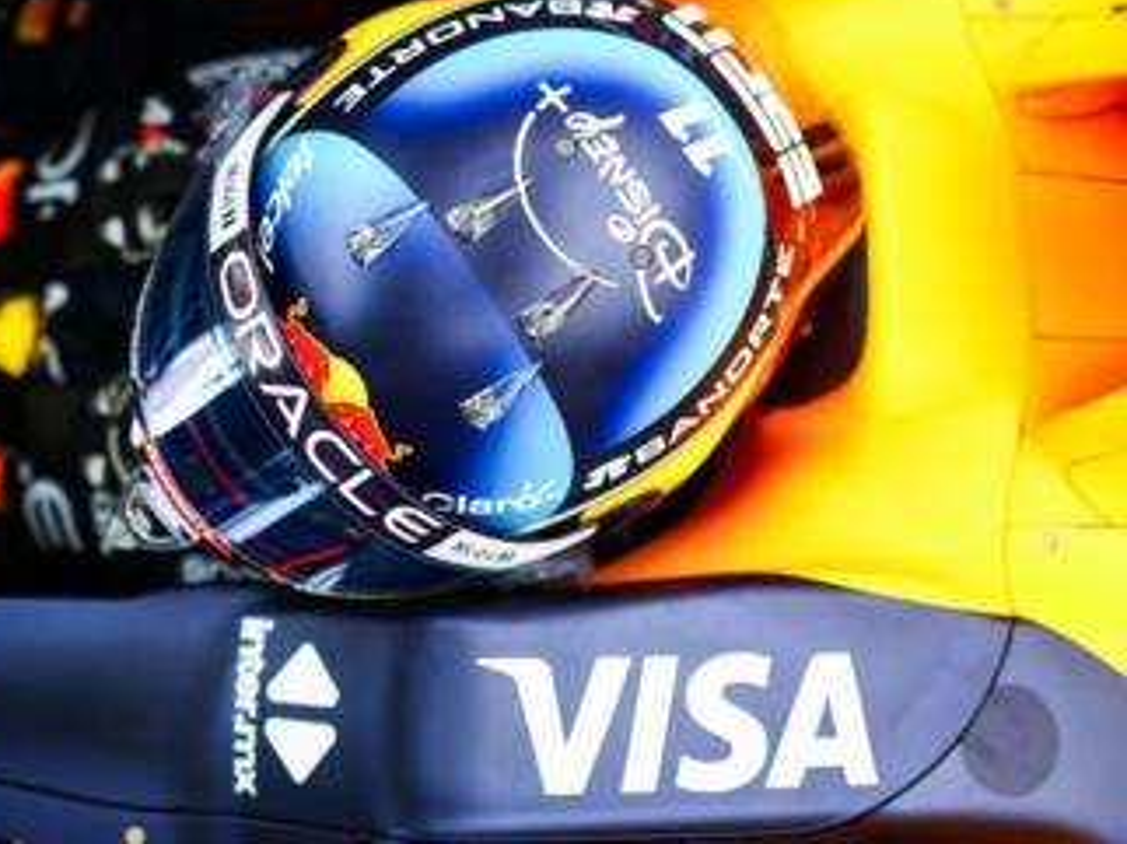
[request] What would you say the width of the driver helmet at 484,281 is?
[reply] 22 cm
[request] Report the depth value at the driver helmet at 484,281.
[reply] 146 cm
